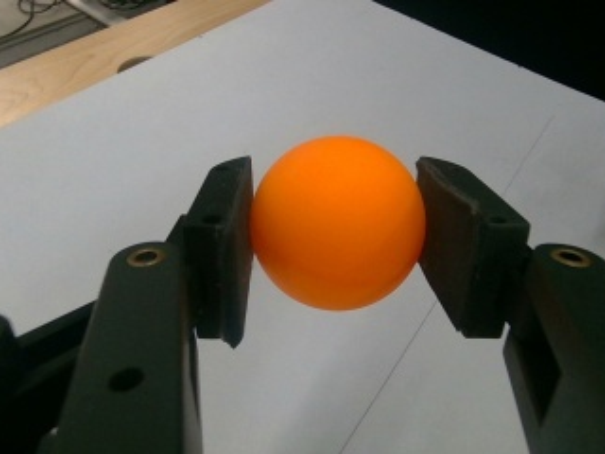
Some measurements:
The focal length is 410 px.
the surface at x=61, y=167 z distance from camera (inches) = 10.5
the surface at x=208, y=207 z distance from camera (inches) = 3.5
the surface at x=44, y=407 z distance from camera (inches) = 2.6
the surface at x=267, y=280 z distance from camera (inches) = 9.0
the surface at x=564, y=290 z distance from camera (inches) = 2.7
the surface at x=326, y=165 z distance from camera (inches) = 4.0
